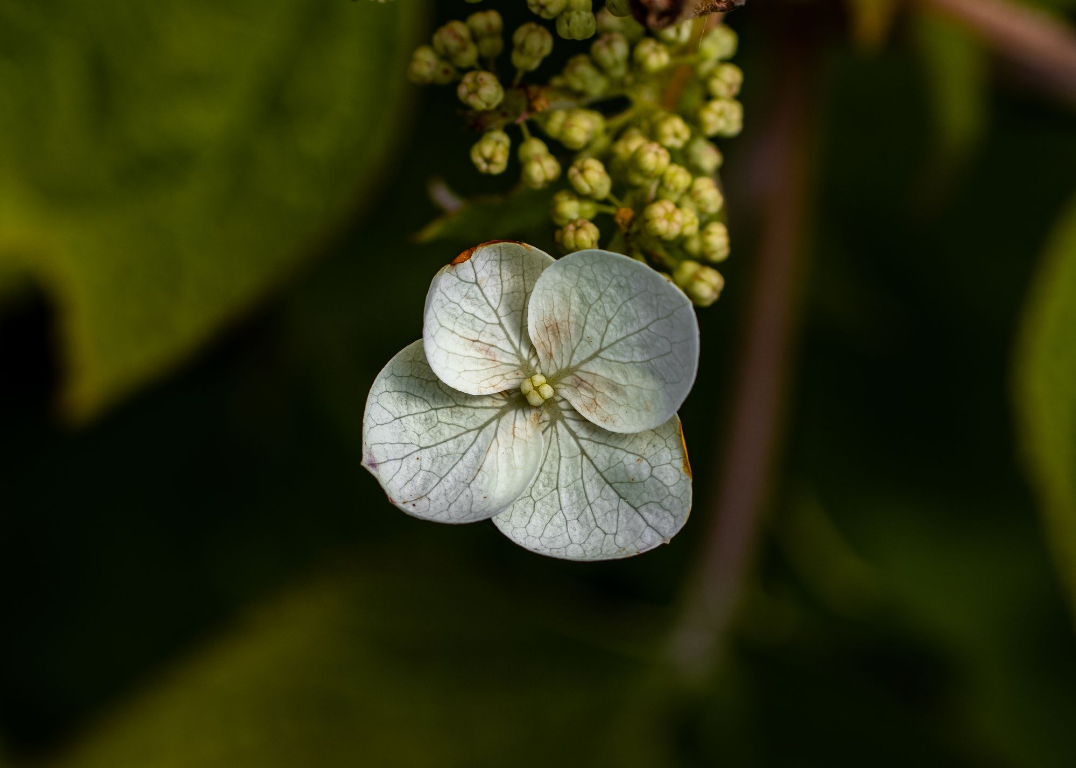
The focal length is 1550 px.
Can you tell me whether the white hydrangea floret located at (x=540, y=402) or the spot at (x=10, y=52) is closer to the camera? Tell me briefly.
Answer:
Going with the white hydrangea floret located at (x=540, y=402).
Can you tell me whether the white petal located at (x=602, y=490) or the spot at (x=2, y=2) is closer to the camera? Tell me briefly.
Answer:
Going with the white petal located at (x=602, y=490).
Can you tell me whether the spot at (x=93, y=37) or the spot at (x=661, y=471) is closer to the camera? Tell me briefly.
Answer:
Going with the spot at (x=661, y=471).
I'd like to know the distance between the white hydrangea floret located at (x=540, y=402) and the white petal located at (x=602, y=490). Tell me briefly.
Answer:
Around 1.1 cm, point to point.
In three-dimensional space, how far apart are the spot at (x=2, y=2) and the spot at (x=93, y=37)? Answer in a sentence.
Answer:
That's roughly 1.4 cm.
Please give distance of the spot at (x=661, y=471) from the spot at (x=10, y=52). Tell me briefly.
Answer:
Roughly 14.0 cm.
